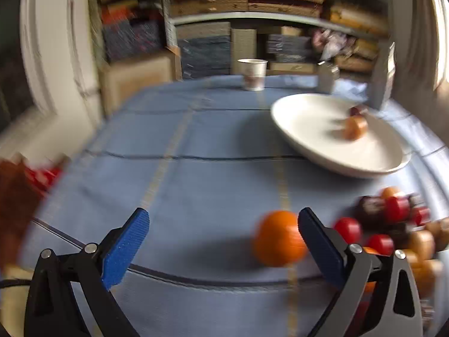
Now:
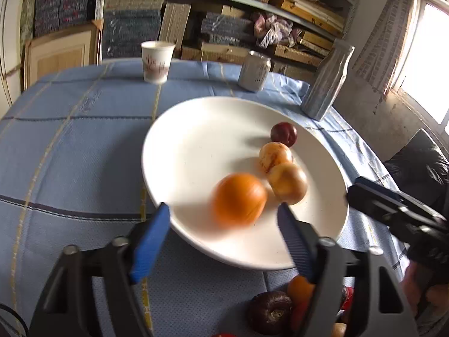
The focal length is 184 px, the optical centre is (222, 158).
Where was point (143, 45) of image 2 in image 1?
[239, 60]
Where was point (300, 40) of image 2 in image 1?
[356, 49]
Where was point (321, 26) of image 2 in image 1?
[368, 31]
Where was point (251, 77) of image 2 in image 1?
[325, 82]
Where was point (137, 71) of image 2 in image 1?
[235, 82]
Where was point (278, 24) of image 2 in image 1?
[333, 37]
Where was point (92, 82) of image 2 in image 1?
[199, 90]
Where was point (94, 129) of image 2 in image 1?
[221, 115]
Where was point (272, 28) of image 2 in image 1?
[328, 42]
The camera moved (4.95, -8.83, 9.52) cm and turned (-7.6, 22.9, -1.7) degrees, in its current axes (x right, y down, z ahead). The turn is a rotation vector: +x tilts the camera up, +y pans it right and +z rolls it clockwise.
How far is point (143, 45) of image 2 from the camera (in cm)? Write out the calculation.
In image 1: (239, 60)
Lens distortion: too large to triangulate
Depth ≈ 29.3 cm
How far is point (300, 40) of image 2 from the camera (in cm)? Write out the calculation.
In image 1: (356, 49)
Lens distortion: too large to triangulate
Depth ≈ 102.5 cm
